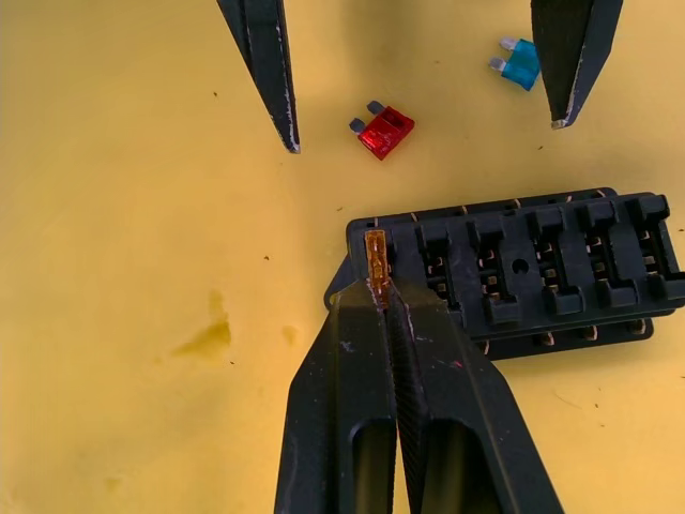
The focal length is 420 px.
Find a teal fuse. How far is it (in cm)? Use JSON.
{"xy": [521, 61], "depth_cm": 16.1}
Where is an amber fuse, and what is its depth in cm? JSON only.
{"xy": [375, 258], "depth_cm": 11.3}
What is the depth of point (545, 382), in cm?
14.5
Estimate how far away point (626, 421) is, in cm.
14.3
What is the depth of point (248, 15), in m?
0.099
